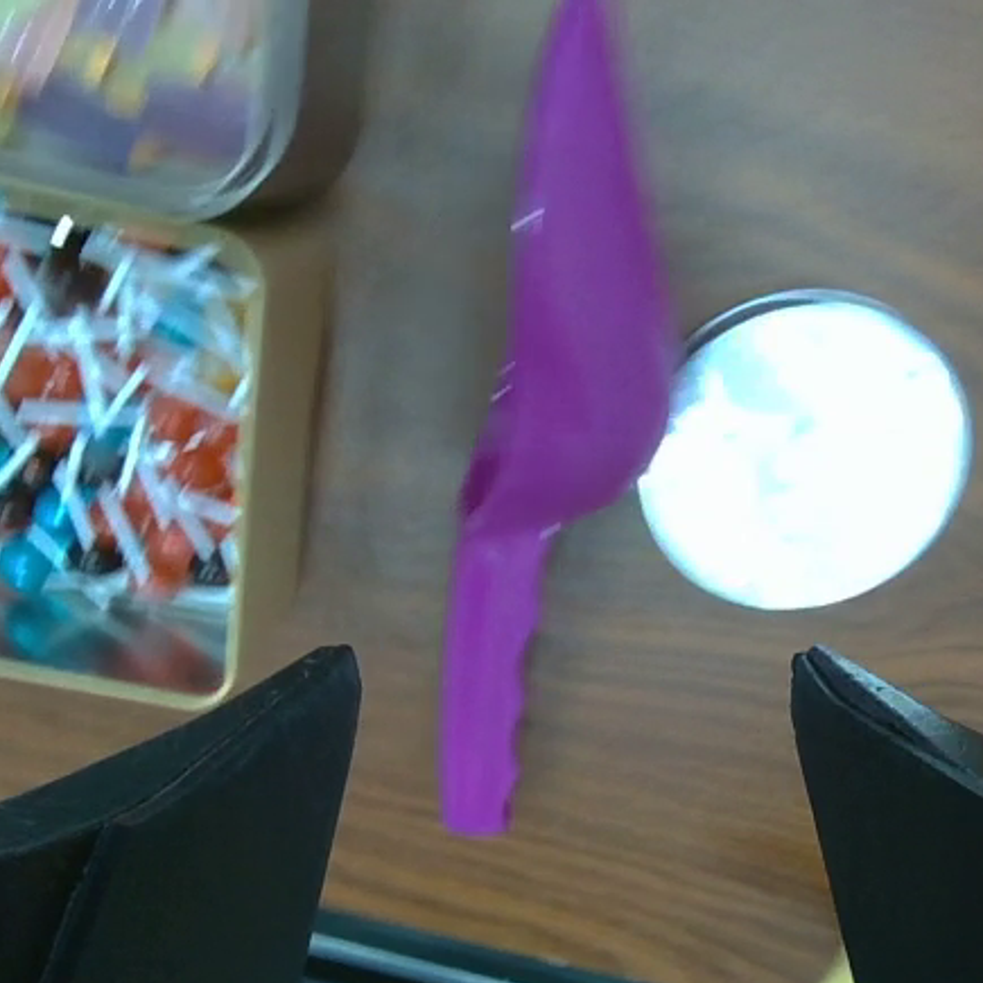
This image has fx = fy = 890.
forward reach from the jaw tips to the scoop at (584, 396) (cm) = 6.0
